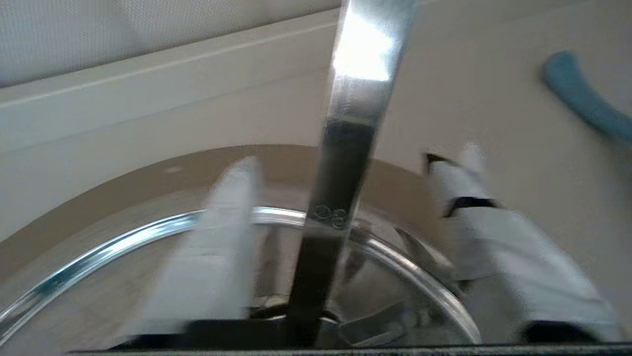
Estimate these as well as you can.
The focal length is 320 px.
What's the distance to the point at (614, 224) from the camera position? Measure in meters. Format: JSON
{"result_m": 0.146}
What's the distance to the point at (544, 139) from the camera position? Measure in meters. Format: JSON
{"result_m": 0.170}
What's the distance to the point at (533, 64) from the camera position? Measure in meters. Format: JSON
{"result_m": 0.198}
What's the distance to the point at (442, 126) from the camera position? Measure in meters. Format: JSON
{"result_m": 0.176}
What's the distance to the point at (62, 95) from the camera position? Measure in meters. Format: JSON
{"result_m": 0.167}
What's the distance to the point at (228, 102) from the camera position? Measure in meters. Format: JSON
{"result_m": 0.185}
